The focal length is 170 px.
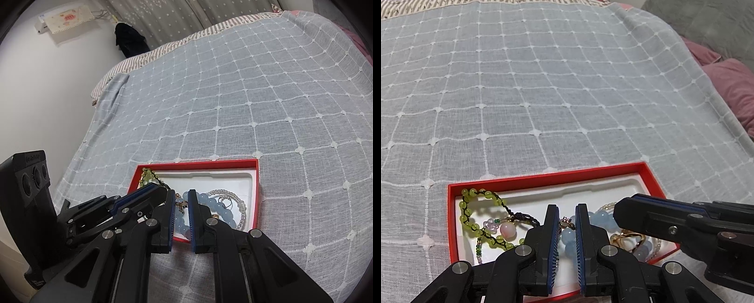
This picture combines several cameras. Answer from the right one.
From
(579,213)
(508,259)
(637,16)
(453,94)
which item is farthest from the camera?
(637,16)

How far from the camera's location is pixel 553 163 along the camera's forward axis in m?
0.248

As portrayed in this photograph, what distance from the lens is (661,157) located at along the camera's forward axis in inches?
11.85

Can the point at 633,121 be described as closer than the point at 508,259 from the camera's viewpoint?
No

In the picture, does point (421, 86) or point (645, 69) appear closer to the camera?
point (421, 86)

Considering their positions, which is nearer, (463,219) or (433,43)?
(463,219)

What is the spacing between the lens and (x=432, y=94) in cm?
30.2

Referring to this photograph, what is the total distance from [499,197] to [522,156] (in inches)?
3.91

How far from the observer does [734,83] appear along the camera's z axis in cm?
52.9

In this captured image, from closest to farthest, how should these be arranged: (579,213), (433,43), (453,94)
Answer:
(579,213), (453,94), (433,43)

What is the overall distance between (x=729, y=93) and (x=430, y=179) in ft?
2.716

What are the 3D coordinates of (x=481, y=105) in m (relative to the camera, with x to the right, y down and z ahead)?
(-0.138, -0.073, 0.300)

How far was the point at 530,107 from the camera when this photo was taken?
32.6cm

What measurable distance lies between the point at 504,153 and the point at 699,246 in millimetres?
225

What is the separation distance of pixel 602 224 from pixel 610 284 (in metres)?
0.092

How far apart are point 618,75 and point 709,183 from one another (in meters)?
0.360

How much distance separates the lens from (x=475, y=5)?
0.525 metres

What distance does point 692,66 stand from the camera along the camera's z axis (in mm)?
486

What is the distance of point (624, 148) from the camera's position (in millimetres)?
300

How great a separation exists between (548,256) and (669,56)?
650 millimetres

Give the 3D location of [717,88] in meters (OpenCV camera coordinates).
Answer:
(0.537, -0.226, 0.556)

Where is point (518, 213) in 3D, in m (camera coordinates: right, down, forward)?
(-0.037, 0.047, 0.147)

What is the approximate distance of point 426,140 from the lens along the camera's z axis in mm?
228
